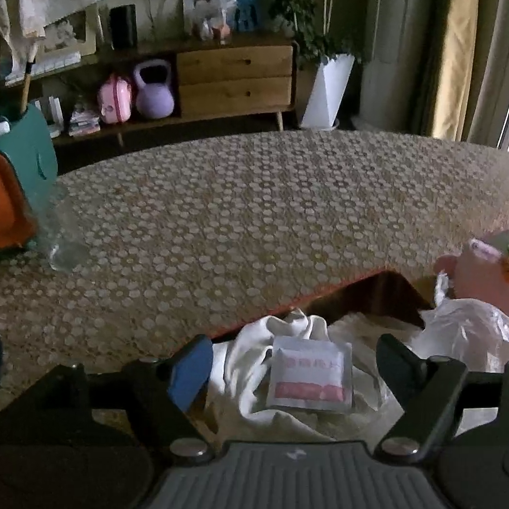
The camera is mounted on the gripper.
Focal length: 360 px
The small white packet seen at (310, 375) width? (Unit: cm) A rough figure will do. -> 5cm.
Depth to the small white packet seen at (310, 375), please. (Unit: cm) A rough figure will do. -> 20cm.
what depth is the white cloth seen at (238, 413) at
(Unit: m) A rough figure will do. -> 0.18m.
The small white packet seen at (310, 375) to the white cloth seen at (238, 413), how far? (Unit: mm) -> 46mm.
